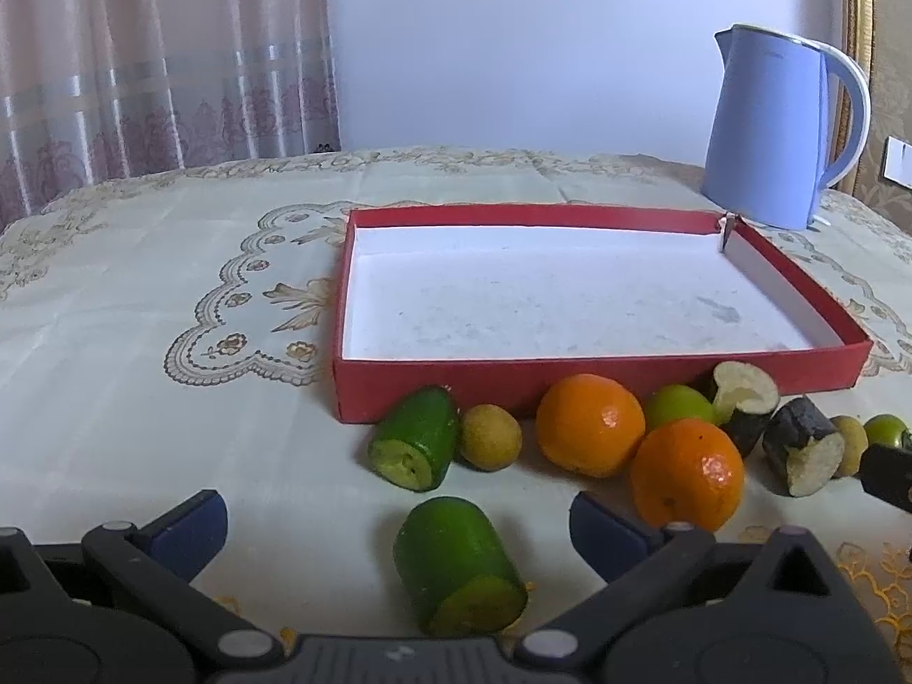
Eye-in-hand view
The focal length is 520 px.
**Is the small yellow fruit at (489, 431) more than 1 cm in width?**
yes

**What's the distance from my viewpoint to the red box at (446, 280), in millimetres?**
~330 mm

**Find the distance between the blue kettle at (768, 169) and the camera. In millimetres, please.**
~437 mm

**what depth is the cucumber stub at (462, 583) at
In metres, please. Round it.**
~0.13 m

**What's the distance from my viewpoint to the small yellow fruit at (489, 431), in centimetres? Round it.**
~19 cm

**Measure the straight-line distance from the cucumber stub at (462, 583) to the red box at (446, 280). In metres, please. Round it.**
~0.23 m

